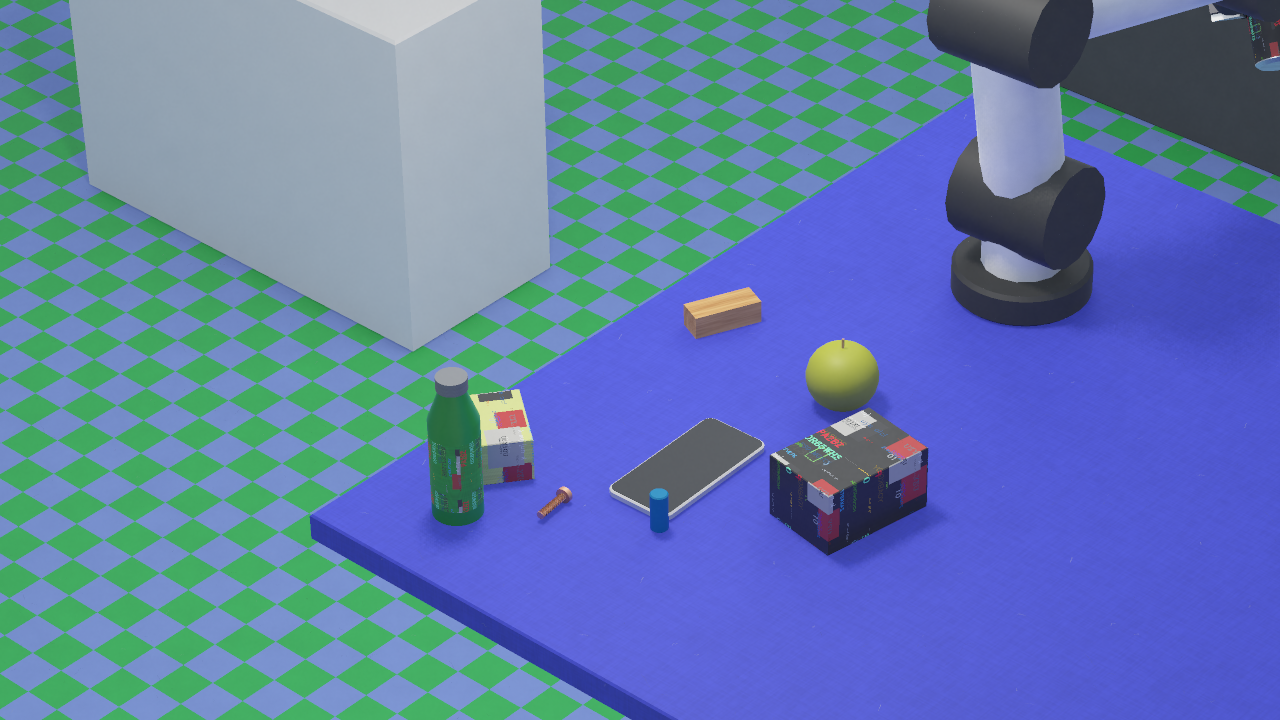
Prompt: Find the distance between the bolt at (559, 499) and the camera. I need it in centimetres. A rough figure will do. Write numbers in words.
Response: Three hundred sixty centimetres.

Prompt: What's the as-the-crow-flies distance from the box at (504, 437) to the spot at pixel (1030, 387)? I need it in centimetres. A rough figure will do. Write numbers in words.
Response: Fifty-two centimetres.

Prompt: How far does the box at (504, 437) lie from the point of view of this shot? I need it in centimetres. A rough figure will do. Write numbers in words.
Response: Three hundred sixty-two centimetres.

Prompt: What is the depth value of the spot at pixel (1088, 219)? I need it in centimetres. A rough figure will do. Write numbers in words.
Response: Three hundred eighty-three centimetres.

Prompt: How much farther into the scene does the spot at pixel (222, 89) lie than the bottle at (455, 451)? I need it in centimetres. A rough figure will do. Write numbers in words.
Response: One hundred seventy-five centimetres.

Prompt: What is the distance between the camera and the block at (722, 313)? I need it in centimetres. A rough figure will do. Write numbers in words.
Response: Three hundred eighty-three centimetres.

Prompt: Q: distance between the bottle at (455, 451) and the bolt at (559, 499)? I need it in centimetres. A rough figure will do. Write numbers in words.
Response: Twelve centimetres.

Prompt: Tell me the distance from the viewpoint to the spot at pixel (397, 525). I need it in centimetres. A rough figure will do. Write numbers in words.
Response: Three hundred fifty-nine centimetres.

